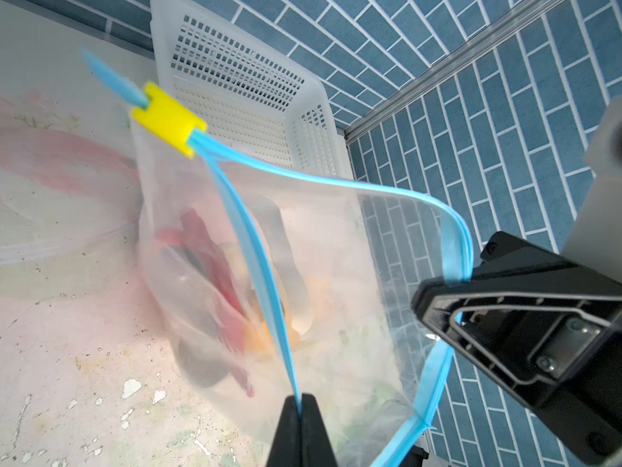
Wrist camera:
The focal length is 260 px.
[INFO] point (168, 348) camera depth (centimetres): 33.7
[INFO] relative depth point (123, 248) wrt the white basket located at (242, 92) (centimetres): -20.5
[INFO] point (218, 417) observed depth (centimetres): 35.6
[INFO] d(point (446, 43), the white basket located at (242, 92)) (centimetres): 46.2
